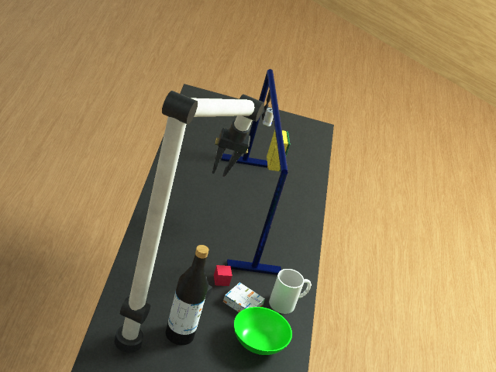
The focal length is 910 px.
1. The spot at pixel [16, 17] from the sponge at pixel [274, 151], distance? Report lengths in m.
3.17 metres
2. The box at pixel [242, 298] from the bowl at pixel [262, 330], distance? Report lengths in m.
0.11 metres
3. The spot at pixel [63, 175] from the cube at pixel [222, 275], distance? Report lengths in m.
1.91 metres
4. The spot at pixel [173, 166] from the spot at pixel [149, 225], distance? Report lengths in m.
0.17 metres
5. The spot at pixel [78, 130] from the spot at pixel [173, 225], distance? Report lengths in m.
1.98 metres
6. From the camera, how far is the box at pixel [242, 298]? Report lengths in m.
2.48 metres
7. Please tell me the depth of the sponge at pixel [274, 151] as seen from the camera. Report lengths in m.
2.59 metres
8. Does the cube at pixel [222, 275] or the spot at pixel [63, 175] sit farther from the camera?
The spot at pixel [63, 175]
